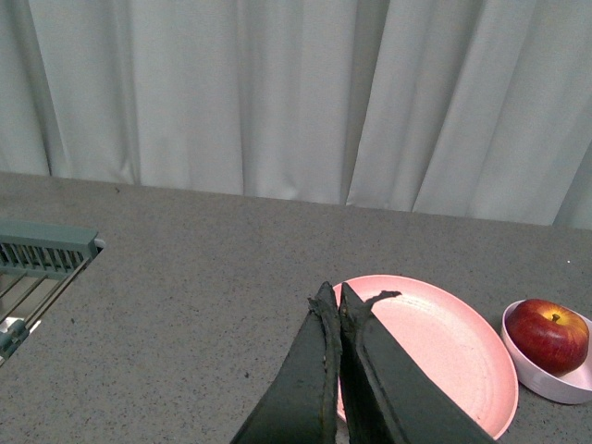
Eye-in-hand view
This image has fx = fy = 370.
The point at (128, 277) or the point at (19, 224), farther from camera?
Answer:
The point at (19, 224)
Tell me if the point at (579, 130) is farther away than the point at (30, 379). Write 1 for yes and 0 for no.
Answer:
1
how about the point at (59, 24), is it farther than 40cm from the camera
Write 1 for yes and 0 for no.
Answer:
1
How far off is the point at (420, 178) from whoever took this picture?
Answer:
67.4cm
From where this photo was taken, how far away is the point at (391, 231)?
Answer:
64.9cm
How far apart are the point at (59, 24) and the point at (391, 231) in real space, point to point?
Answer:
64.2cm
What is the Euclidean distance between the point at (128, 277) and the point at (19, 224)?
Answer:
25.5cm
